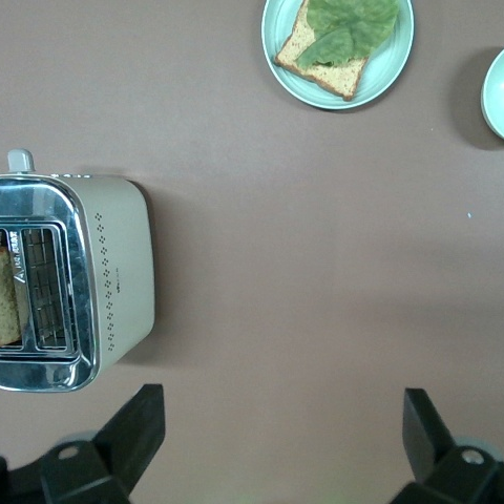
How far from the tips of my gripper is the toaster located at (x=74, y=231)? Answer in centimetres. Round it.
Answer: 38 cm
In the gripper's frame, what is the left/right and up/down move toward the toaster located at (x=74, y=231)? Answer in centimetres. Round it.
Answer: left: 24 cm and up: 7 cm
